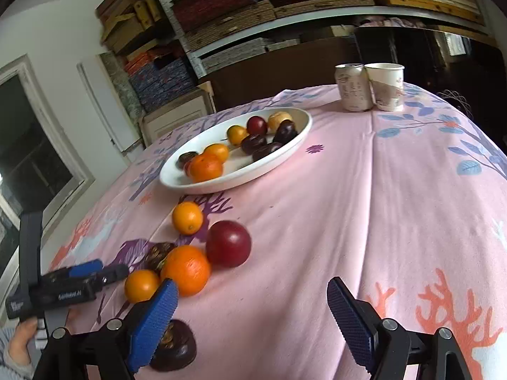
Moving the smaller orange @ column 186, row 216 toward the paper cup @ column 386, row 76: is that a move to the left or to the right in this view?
right
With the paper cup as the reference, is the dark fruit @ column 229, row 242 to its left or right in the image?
left
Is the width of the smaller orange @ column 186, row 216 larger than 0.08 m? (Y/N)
N
